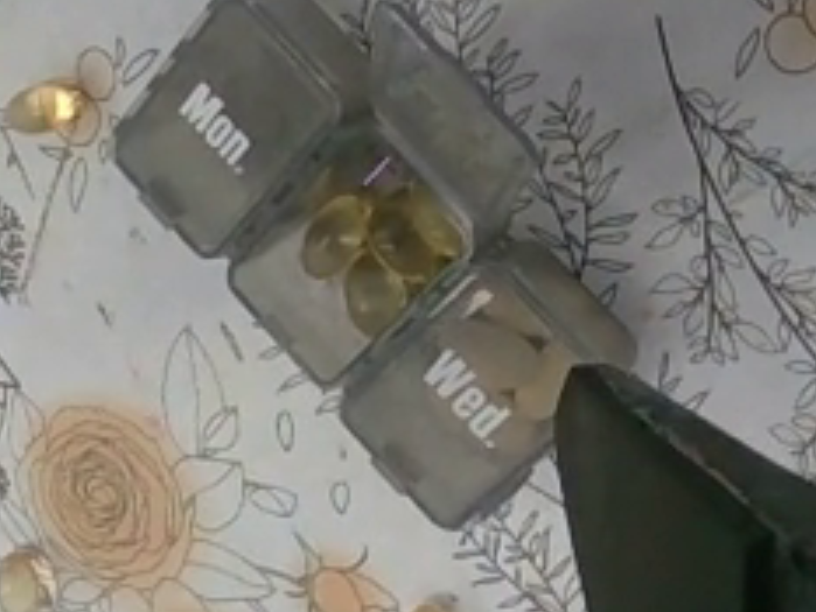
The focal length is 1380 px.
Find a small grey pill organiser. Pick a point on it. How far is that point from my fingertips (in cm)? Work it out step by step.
Where the fingertips would meet: pixel (232, 407), depth ≈ 14.9 cm
Small grey pill organiser: pixel (271, 117), depth ≈ 21.3 cm
Forward = object depth - fingertip depth = 21.3 - 14.9 = 6.4 cm
Right of the fingertips ≈ 0.5 cm
Down from the fingertips ≈ -3.7 cm
Distance = sqrt(forward^2 + right^2 + down^2) = sqrt(6.4^2 + 0.5^2 + (-3.7)^2) = 7.4 cm
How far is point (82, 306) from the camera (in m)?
0.269
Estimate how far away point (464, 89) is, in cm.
21.7
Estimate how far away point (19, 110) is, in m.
0.259
